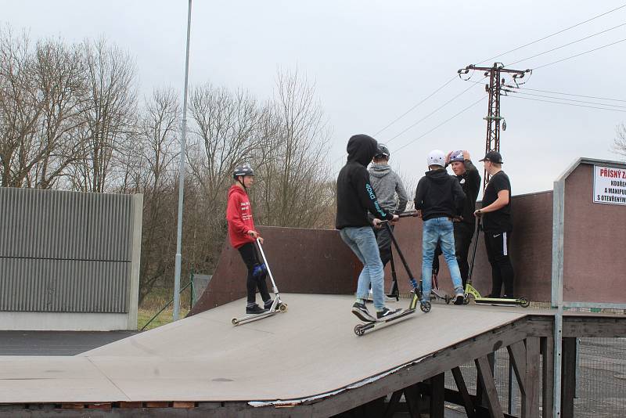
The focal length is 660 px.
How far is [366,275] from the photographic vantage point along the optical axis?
19.8ft

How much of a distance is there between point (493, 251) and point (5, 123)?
22.0 meters

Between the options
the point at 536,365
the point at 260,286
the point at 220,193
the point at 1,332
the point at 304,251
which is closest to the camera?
the point at 536,365

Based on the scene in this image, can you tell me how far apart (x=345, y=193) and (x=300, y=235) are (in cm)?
555

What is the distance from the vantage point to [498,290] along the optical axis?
24.0 feet

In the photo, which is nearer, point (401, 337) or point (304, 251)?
point (401, 337)

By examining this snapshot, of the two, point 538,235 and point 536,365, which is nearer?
point 536,365

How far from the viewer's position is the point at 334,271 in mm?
11672

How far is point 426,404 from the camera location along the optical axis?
308 inches

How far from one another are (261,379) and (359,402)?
3.73ft

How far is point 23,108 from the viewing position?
974 inches

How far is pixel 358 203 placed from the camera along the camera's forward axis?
19.6 ft

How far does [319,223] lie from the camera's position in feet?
84.2

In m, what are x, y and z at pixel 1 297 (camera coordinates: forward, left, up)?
(17.78, 8.42, -2.38)

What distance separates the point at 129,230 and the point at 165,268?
1173cm

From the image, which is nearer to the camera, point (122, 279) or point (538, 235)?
point (538, 235)

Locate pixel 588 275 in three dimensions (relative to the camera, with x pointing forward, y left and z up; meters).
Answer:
(6.22, -2.60, -0.63)

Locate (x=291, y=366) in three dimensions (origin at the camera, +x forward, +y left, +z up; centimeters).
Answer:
(600, 20, -144)

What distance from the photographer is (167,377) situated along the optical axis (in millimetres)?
5691

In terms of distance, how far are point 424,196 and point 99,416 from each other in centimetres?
392

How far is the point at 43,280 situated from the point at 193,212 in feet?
44.4

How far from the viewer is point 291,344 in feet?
22.3

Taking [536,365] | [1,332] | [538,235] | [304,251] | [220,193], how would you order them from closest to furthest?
[536,365], [538,235], [304,251], [1,332], [220,193]
